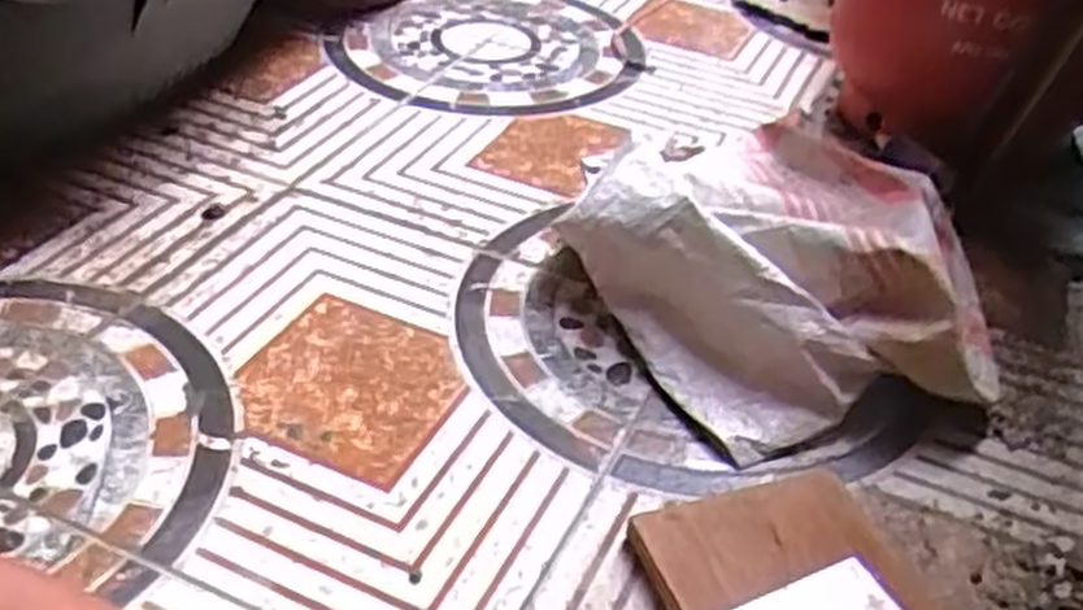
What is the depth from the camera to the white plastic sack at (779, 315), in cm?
81.5
